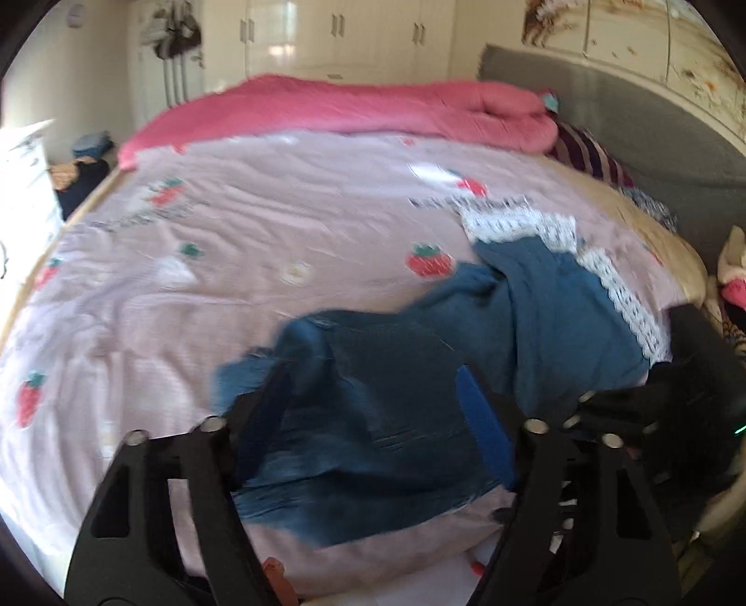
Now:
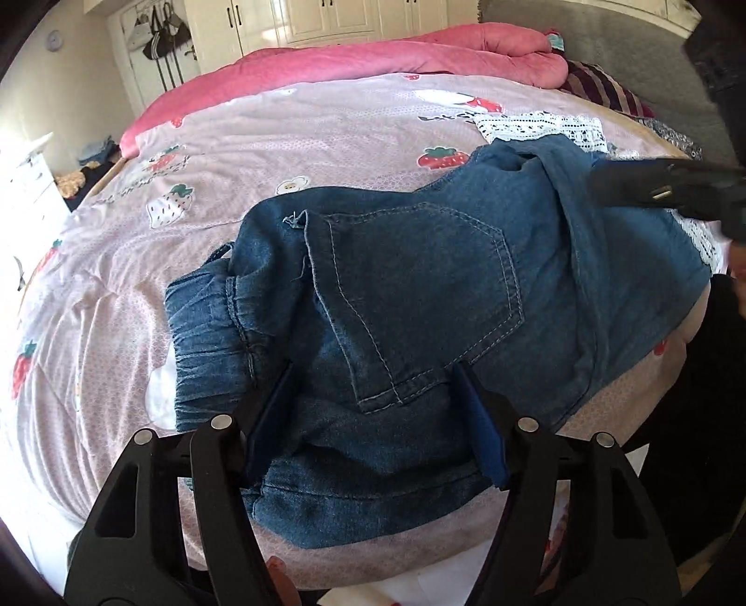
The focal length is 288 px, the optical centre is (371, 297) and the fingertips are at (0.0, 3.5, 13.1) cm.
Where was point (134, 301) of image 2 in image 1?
[160, 369]
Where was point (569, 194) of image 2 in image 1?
[524, 322]
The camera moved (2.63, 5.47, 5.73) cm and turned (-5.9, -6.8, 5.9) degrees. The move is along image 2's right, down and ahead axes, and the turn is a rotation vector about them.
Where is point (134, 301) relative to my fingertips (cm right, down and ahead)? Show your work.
In image 1: (160, 369)
Lens distortion: too large to triangulate
Depth by eye ≈ 16.0 cm
Right of the camera ≈ -17.7 cm
Down from the camera ≈ 0.3 cm
From the fingertips = (right, down, depth) - fingertips = (-17.7, 0.3, 16.0) - (0.0, 3.5, 13.1) = (-17.7, -3.2, 2.9) cm
Would closing now pinch that exact spot? no
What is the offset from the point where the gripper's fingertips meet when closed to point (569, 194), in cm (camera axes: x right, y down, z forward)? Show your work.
In image 1: (524, 322)
Lens distortion: too large to triangulate
Depth by eye ≈ 15.3 cm
Right of the camera ≈ 13.5 cm
Down from the camera ≈ -7.0 cm
From the fingertips = (right, down, depth) - fingertips = (13.5, -7.0, 15.3) - (0.0, 3.5, 13.1) = (13.5, -10.5, 2.2) cm
Would closing now pinch that exact spot? no
